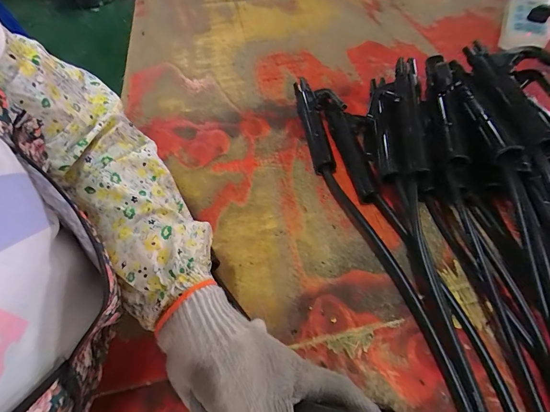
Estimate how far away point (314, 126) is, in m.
0.439
